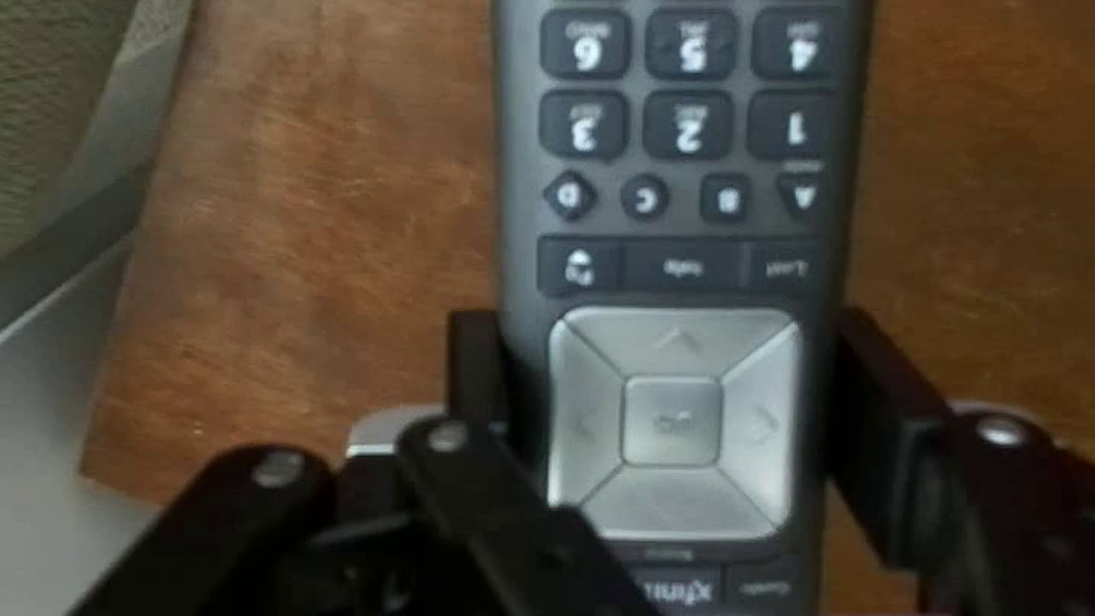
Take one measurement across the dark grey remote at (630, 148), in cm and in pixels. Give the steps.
Actual span ~ 4.6 cm
Endpoints: (500, 148), (856, 148)
Span in the image = 856 - 500 = 356 px
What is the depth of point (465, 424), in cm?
12.7
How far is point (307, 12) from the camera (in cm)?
28.2
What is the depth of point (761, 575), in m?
0.16
